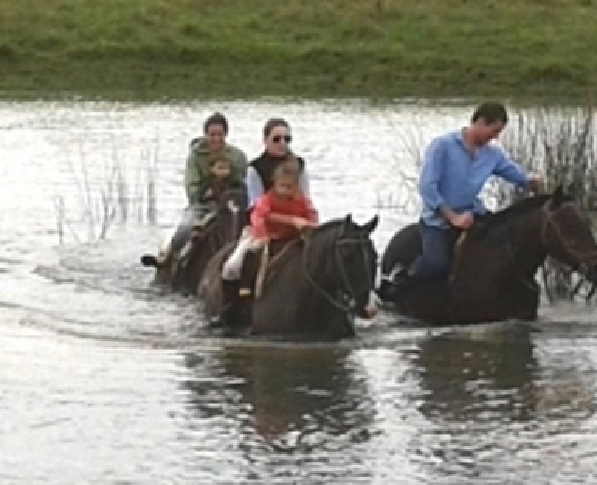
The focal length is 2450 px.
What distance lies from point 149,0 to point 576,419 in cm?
2801

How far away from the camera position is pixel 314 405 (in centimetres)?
1351

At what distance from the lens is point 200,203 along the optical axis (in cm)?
1866

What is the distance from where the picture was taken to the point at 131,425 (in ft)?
42.0

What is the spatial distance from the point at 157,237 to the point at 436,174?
5.62m

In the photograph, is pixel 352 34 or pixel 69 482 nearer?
pixel 69 482

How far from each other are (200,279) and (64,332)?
5.07 feet

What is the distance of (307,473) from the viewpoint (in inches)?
452

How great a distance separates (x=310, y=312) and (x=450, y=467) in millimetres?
4135

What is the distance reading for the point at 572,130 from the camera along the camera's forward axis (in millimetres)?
20679

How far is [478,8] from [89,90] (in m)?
7.10

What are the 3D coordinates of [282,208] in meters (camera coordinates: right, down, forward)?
(-0.10, -0.22, 16.08)

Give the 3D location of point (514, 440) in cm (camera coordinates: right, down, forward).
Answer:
(109, 100, 1239)

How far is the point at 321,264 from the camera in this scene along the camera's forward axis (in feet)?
50.6

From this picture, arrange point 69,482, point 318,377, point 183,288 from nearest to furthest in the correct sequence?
point 69,482 → point 318,377 → point 183,288

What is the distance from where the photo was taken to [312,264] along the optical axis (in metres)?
15.5

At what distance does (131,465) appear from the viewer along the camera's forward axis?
1173cm

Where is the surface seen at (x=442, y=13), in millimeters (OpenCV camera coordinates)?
(2352, -3743, 39946)

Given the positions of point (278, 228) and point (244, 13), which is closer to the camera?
point (278, 228)

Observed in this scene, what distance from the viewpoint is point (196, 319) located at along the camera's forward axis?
56.2 feet

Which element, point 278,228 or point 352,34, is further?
point 352,34

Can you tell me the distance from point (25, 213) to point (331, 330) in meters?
8.14

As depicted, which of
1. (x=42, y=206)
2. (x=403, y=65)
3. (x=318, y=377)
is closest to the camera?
(x=318, y=377)
